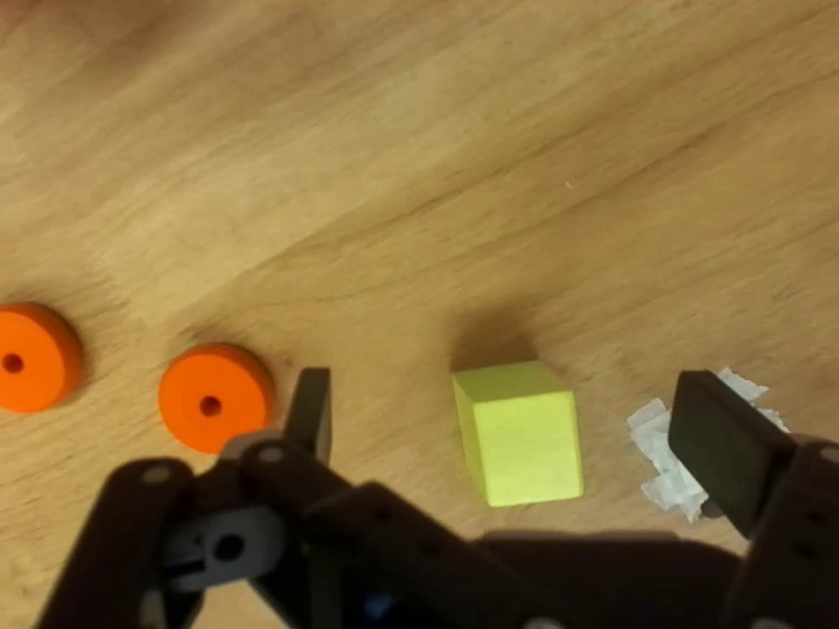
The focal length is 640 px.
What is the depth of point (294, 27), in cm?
18.4
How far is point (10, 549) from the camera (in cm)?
24.1
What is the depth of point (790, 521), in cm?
9.0
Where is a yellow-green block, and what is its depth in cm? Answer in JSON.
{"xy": [516, 407], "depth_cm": 17.8}
